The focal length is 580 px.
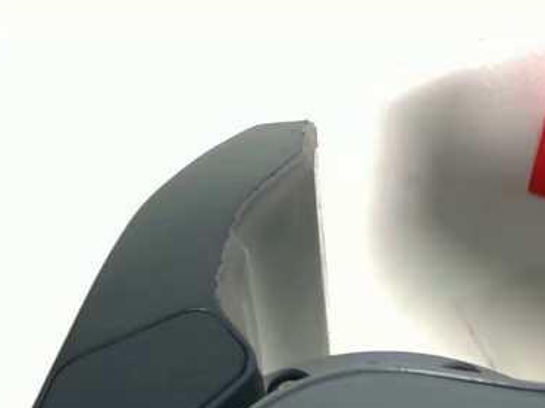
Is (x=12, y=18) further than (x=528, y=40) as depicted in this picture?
Yes

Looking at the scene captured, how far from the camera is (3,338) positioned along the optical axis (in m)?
0.38

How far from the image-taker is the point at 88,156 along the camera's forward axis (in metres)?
0.28

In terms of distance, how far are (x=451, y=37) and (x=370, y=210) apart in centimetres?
7.3

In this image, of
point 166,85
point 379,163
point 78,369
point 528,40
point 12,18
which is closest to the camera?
point 78,369

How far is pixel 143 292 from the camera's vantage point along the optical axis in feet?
0.27

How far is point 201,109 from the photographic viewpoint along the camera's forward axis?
23.6 centimetres

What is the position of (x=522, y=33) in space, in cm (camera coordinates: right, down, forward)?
(7.7, -5.3, 17.0)

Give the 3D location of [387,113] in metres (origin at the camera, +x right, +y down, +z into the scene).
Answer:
(0.041, -0.032, 0.201)

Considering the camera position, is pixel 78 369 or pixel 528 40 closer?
pixel 78 369

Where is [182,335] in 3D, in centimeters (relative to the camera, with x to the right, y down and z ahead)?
(-1.1, 1.7, 7.4)

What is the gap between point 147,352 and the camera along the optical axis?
73mm

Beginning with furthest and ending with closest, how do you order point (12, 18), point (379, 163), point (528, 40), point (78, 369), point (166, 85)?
point (12, 18)
point (166, 85)
point (379, 163)
point (528, 40)
point (78, 369)

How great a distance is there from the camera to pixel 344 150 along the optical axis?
215 mm

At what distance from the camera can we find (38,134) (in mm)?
286

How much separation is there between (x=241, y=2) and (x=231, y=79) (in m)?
0.03

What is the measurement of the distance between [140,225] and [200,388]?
3.4 cm

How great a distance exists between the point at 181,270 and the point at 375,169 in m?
0.14

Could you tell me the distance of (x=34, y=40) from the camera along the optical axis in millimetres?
261

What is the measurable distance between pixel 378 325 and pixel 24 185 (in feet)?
0.64

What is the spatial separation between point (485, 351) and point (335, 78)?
4.83 inches

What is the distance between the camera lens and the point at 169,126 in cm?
24.8

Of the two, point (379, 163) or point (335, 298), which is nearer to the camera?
point (379, 163)
